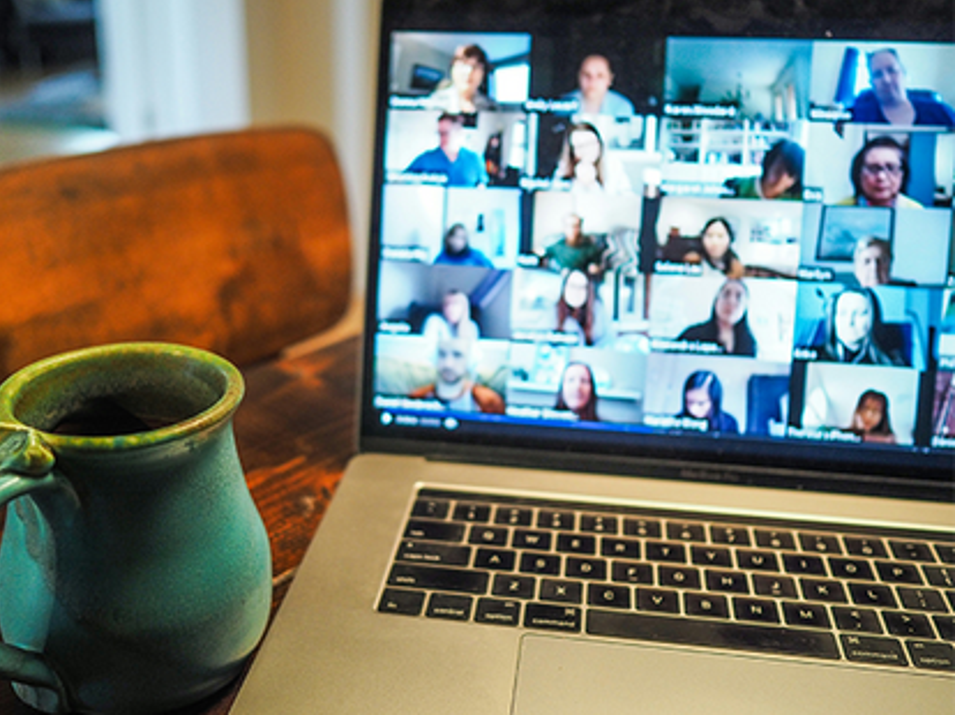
Who's farther from the camera here, the spot at pixel (409, 300) or the keyboard key near (711, 633)?
The spot at pixel (409, 300).

Depth reading at the mug rim? Use inches.
17.4 inches.

From where this photo was taken, how far away is the spot at pixel (587, 28)? Use inches.
23.6 inches.

Estimate how far the mug rim near (121, 441) lies from the keyboard key near (711, 633) in the physical scene. Use inches.
8.8 inches.

What's the camera depth reading for the spot at pixel (379, 321)? Use inches.
24.6 inches.

At what distance from the camera does the spot at pixel (946, 261) appear? Use inches.
23.0 inches.

